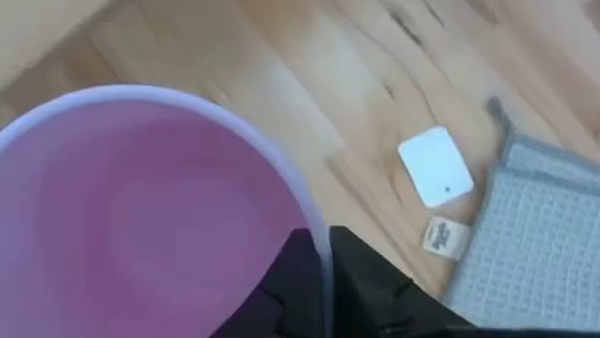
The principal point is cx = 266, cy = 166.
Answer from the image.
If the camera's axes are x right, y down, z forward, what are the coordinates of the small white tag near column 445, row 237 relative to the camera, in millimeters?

(120, 47, 306)

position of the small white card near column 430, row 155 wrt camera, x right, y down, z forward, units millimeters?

(111, -8, 311)

